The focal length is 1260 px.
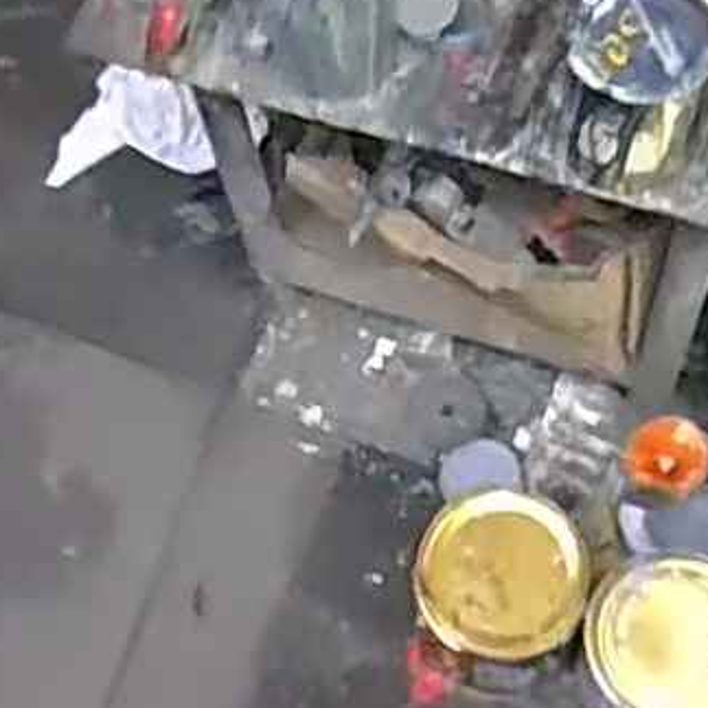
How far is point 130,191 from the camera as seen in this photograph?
5.627ft

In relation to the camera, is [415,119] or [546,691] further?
[546,691]

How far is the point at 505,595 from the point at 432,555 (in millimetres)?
77

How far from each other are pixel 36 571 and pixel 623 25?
3.153 feet

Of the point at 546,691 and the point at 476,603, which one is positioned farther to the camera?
the point at 546,691

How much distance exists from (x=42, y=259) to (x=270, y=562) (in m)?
0.594

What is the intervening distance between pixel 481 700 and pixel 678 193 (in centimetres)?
68.1

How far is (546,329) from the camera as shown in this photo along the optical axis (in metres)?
1.288

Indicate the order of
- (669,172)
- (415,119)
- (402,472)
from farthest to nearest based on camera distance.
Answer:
1. (402,472)
2. (415,119)
3. (669,172)

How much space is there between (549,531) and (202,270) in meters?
0.649

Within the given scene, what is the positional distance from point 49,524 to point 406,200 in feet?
2.016

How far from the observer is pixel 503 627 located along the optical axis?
1.177 metres

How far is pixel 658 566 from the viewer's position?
3.870 ft

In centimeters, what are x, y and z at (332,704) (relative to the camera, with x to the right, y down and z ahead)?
(-2.3, 37.7, 137.2)

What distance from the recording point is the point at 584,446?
58.26 inches

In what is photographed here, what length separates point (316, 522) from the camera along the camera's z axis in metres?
1.414

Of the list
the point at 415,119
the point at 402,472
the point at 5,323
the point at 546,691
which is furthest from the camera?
the point at 5,323

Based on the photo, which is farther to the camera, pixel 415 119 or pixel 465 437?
pixel 465 437

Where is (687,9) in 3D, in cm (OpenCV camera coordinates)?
(22.1, -22.9, 82.7)

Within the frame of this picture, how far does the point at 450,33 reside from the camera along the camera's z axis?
3.286 ft

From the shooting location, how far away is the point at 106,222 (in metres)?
1.724

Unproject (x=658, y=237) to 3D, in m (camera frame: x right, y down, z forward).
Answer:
(0.273, -0.104, 1.120)

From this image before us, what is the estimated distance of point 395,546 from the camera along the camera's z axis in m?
1.409
